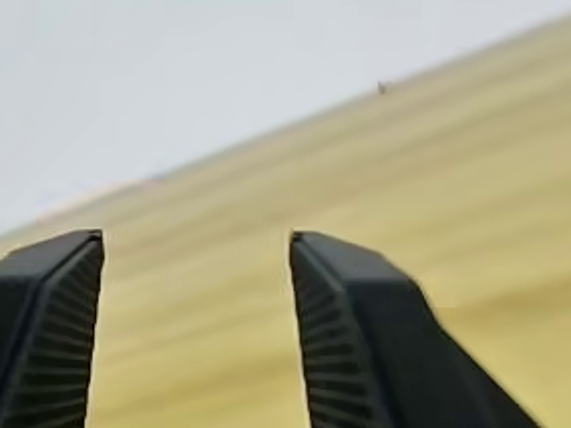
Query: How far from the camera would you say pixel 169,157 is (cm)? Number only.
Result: 80.3
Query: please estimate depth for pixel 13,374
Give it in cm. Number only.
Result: 6.0
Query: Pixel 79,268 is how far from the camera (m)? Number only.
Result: 0.080
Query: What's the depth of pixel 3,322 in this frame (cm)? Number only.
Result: 6.5
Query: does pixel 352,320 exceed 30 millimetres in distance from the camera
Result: yes
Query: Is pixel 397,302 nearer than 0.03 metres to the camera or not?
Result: no
